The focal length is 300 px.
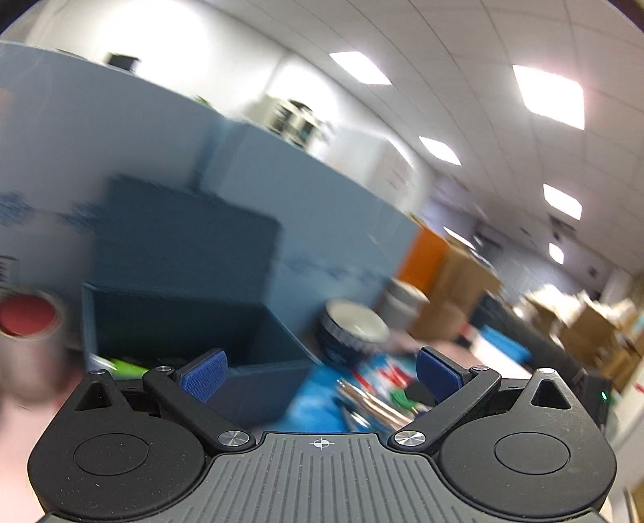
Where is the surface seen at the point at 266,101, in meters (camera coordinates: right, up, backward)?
(-0.731, 2.311, -3.390)

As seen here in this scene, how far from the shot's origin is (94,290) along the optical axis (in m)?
0.209

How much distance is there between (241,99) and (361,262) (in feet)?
12.433

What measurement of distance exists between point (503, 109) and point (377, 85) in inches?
71.15

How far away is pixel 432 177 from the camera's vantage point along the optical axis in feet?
19.171

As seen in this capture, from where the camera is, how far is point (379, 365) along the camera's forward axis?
1.877 ft

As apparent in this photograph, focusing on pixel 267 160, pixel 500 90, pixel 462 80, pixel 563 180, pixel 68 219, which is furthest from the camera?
pixel 563 180

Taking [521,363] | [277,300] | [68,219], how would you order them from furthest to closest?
1. [521,363]
2. [277,300]
3. [68,219]

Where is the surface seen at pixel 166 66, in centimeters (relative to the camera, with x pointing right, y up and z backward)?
(-184.4, 250.0, -254.3)

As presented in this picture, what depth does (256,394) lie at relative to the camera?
257 millimetres

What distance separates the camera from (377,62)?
9.113 ft

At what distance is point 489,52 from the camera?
158.2 centimetres

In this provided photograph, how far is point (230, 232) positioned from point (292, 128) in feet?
12.304

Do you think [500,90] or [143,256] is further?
[500,90]

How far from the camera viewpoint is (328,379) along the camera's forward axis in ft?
1.464

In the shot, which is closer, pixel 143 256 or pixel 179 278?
pixel 143 256

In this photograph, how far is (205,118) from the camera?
0.253 meters

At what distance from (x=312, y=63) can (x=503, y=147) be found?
290.2 cm

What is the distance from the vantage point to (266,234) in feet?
1.115

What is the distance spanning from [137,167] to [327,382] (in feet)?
1.244

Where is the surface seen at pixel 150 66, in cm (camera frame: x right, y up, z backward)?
(-200.8, 246.2, -241.8)

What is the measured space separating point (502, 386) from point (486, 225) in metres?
6.868

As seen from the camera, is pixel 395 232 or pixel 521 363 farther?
pixel 521 363
